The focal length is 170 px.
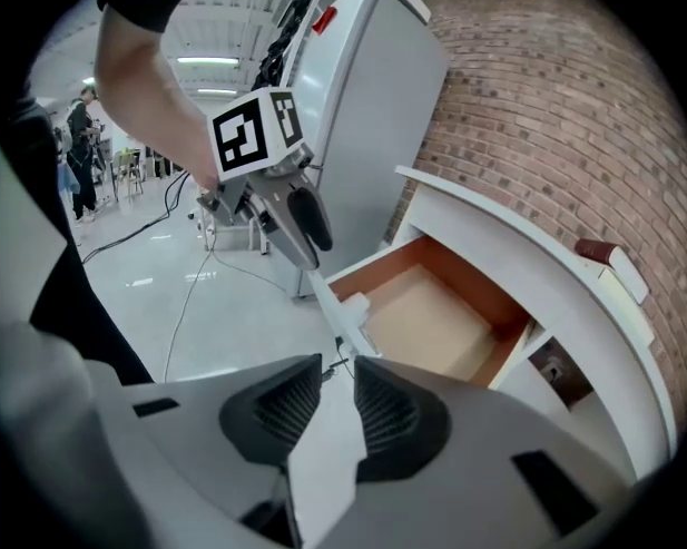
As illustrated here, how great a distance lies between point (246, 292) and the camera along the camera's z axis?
2.894 feet

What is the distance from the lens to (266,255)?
1.19 m

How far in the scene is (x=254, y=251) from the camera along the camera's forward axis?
1.20 meters

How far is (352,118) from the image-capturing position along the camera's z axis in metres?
0.47

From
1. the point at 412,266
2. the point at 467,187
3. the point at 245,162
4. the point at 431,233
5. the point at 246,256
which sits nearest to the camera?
the point at 245,162

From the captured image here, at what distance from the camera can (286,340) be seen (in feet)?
2.42

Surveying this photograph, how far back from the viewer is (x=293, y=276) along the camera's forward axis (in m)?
0.82

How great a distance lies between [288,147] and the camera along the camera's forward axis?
129mm

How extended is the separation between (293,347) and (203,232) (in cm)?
103.5

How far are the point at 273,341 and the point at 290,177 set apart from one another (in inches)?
28.83

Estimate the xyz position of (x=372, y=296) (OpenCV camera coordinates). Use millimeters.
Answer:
(68, 52, 390)

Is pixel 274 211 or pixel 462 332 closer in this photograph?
pixel 274 211

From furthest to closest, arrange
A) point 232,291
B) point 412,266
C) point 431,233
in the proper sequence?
point 232,291, point 412,266, point 431,233

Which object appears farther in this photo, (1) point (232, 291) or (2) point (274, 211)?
(1) point (232, 291)

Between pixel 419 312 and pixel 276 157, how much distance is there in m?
0.38

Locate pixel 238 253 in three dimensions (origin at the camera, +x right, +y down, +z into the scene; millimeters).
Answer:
(-779, -157, 1127)

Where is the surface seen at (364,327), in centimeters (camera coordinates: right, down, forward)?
(4.6, 11.5, 35.2)

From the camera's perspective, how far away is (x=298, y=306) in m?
0.91

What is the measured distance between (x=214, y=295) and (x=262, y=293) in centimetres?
27.5

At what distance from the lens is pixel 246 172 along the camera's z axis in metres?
0.12

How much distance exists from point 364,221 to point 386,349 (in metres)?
0.68

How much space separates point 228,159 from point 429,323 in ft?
1.37

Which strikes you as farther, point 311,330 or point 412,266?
point 311,330
